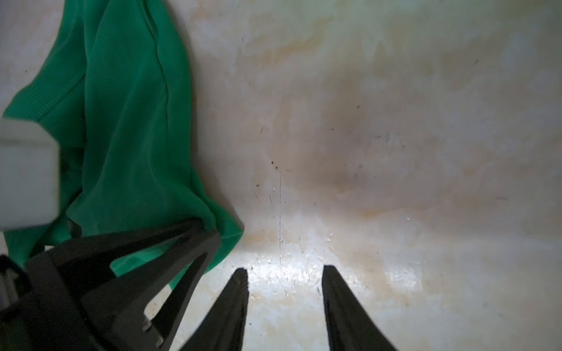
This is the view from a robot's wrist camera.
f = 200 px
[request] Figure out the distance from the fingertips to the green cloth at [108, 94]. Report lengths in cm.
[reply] 21.9 centimetres
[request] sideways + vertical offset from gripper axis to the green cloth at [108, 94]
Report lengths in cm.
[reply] 16.1 centimetres to the left / 6.6 centimetres up
